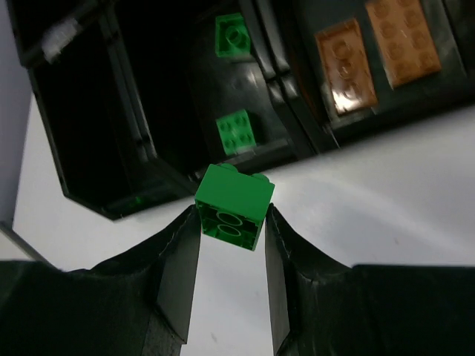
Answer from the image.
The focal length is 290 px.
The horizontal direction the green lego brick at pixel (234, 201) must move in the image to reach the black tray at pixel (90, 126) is left.
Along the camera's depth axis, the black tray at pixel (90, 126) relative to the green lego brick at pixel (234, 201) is farther.
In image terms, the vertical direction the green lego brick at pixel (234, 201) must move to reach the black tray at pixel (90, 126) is up.
